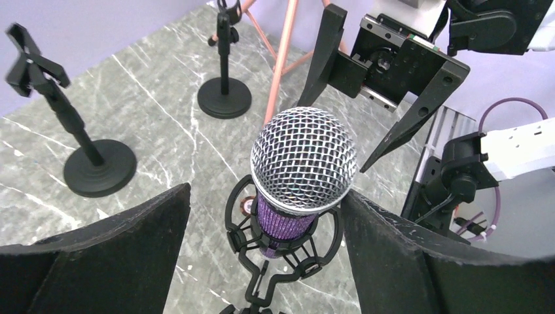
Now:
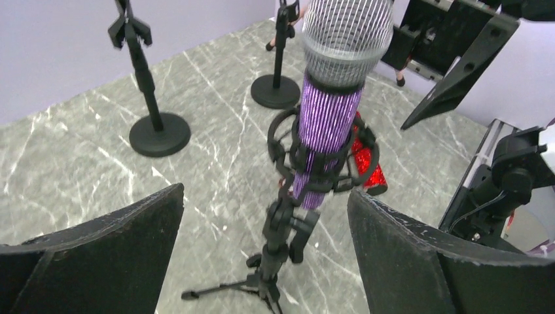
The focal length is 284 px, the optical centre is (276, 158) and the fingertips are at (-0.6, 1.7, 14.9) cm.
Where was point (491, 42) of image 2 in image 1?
[444, 88]
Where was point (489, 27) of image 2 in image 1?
[443, 74]
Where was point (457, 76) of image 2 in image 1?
[412, 119]
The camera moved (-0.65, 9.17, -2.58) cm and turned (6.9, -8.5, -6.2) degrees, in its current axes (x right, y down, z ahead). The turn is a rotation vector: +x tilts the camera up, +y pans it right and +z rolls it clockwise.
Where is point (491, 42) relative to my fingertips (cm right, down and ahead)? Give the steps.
Same point in image 1: (444, 88)
Lens distortion: small
Without the rotation = (444, 88) rotated by (-6.9, 8.5, 6.2) degrees = (508, 140)
Shift in y = 140 - 42 = 98 px
Pixels from centre = 140 - 158 = -18 px
Depth = (focal length * move down - pixels from centre * move ahead) / shift = (284 * 9.17 - (-18) * (-2.58)) / 98 = (2604.28 - 46.44) / 98 = 2557.84 / 98 = 26.1 cm
Right of the camera ≈ 20.1 cm
Down from the camera ≈ -10.9 cm
Offset = (right, down, depth) - fingertips = (20.1, -10.9, 26.1) - (-0.6, 1.7, 14.9) = (20.7, -12.6, 11.2) cm
Would closing now pinch that exact spot? no
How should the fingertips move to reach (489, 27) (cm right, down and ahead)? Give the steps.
Same point in image 1: (443, 74)
Lens distortion: small
Without the rotation = (443, 74) rotated by (-6.9, 8.5, 6.2) degrees = (507, 125)
Shift in y = 125 - 27 = 98 px
Pixels from centre = 125 - 158 = -33 px
Depth = (focal length * move down - pixels from centre * move ahead) / shift = (284 * 9.17 - (-33) * (-2.58)) / 98 = (2604.28 - 85.14) / 98 = 2519.14 / 98 = 25.7 cm
Right of the camera ≈ 19.6 cm
Down from the camera ≈ -12.0 cm
Offset = (right, down, depth) - fingertips = (19.6, -12.0, 25.7) - (-0.6, 1.7, 14.9) = (20.2, -13.7, 10.8) cm
Would closing now pinch that exact spot? no
